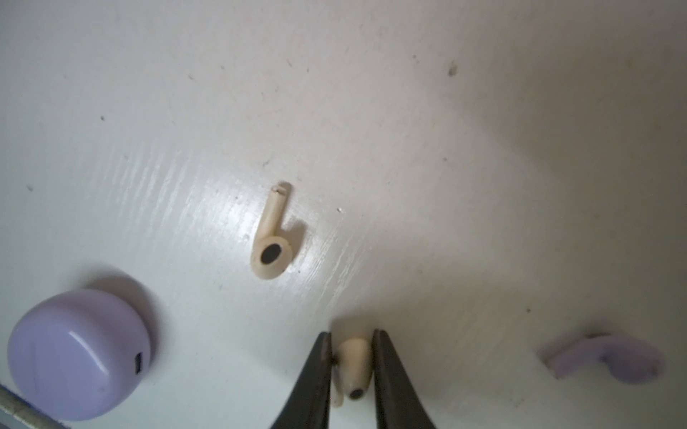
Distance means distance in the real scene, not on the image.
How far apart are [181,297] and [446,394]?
0.116 m

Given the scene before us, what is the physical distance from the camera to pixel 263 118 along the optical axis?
88 millimetres

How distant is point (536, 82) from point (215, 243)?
129 mm

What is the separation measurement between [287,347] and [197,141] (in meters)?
0.086

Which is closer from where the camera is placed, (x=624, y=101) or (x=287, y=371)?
(x=624, y=101)

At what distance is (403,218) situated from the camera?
0.296 ft

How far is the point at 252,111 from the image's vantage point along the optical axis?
88 mm

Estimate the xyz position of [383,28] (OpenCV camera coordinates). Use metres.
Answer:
(0.010, -0.057, 0.082)

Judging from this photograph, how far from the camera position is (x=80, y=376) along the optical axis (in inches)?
3.57

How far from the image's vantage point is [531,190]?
85 mm

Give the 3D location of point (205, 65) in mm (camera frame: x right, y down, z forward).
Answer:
(-53, -49, 87)

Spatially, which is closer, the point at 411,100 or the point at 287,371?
the point at 411,100

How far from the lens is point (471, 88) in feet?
0.270

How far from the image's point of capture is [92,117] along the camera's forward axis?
0.308 feet

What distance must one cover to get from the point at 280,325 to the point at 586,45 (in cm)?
14.5

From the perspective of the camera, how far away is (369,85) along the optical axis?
0.084 meters

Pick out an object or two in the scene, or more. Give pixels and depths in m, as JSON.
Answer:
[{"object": "desk", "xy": [409, 111], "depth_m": 0.084}, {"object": "cream earbud", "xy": [355, 367], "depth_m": 0.089}]
